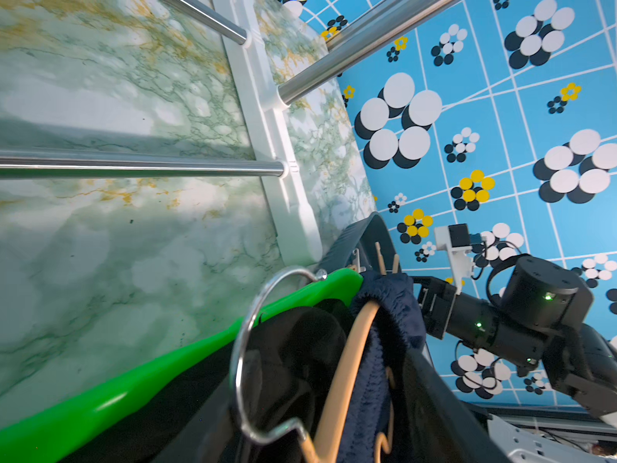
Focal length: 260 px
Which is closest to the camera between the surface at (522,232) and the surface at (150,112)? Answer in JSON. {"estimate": "surface at (150,112)"}
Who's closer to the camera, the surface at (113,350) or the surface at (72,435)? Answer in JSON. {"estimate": "surface at (72,435)"}
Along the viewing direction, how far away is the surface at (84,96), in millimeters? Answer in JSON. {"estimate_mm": 202}
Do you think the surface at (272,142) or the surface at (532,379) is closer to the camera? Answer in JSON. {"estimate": "surface at (272,142)"}
